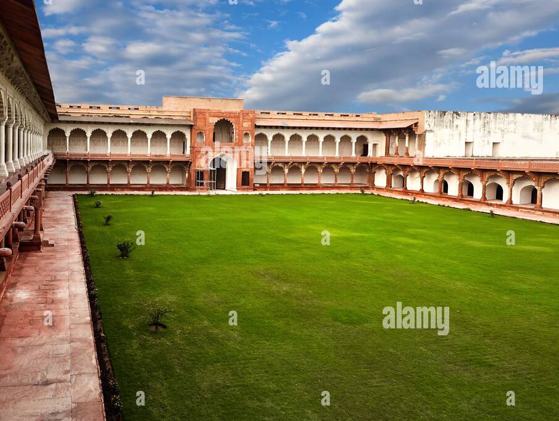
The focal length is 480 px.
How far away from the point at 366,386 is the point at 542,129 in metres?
42.1

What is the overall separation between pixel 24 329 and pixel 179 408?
3398 mm

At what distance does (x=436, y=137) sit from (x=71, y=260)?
31983mm

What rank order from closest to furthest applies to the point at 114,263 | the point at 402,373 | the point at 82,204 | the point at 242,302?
the point at 402,373 → the point at 242,302 → the point at 114,263 → the point at 82,204

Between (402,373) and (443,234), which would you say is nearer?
(402,373)

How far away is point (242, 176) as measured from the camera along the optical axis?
37.6 metres

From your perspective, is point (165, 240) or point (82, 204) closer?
point (165, 240)

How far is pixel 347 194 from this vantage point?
38.5 metres

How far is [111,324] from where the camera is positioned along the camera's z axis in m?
8.30

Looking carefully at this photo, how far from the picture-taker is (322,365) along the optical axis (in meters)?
7.20

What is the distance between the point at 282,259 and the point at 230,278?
2655mm

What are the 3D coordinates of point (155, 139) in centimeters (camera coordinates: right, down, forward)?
(-965, -551, 3683)

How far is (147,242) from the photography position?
51.3ft

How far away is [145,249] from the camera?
571 inches

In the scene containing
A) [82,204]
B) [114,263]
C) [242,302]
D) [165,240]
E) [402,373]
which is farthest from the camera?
[82,204]

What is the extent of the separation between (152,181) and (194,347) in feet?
100

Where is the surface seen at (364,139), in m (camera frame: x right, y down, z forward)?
(7.37, -6.31, 43.27)

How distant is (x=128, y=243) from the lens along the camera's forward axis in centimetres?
1348

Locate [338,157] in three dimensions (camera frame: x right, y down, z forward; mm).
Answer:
(4779, -4431, 40407)

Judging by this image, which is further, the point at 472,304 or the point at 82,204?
the point at 82,204

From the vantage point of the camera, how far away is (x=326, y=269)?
13072 mm

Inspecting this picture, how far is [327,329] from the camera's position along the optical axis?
8666mm

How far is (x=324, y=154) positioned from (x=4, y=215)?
36.6 metres
